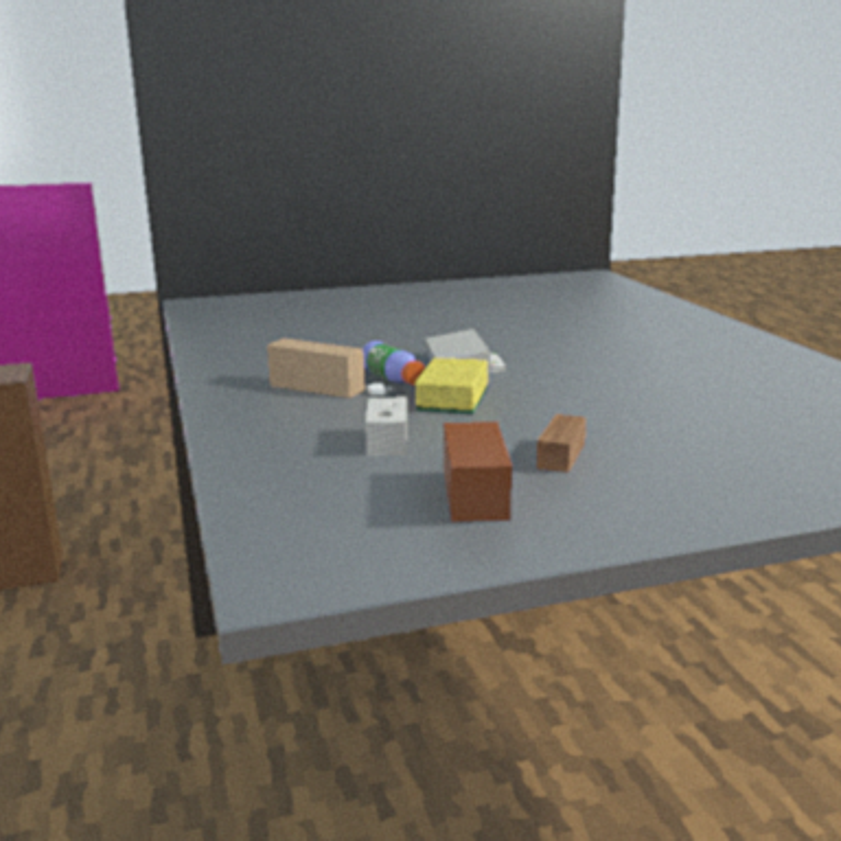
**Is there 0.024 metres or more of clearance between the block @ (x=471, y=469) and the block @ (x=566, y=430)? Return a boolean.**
true

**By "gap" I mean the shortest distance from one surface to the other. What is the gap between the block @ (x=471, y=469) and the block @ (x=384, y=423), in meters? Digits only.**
0.062

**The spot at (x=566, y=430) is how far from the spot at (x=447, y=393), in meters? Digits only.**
0.188

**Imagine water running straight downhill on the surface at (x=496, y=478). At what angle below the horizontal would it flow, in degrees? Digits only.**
88

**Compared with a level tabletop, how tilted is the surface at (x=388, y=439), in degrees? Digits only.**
90

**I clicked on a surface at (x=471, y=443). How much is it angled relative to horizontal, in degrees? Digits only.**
0

